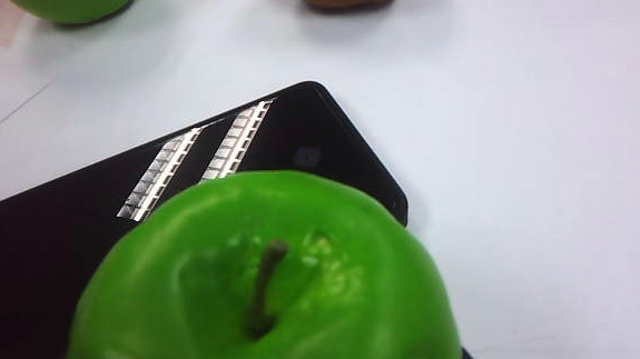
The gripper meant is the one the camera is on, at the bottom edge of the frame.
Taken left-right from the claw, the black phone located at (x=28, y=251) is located nine centimetres to the left.
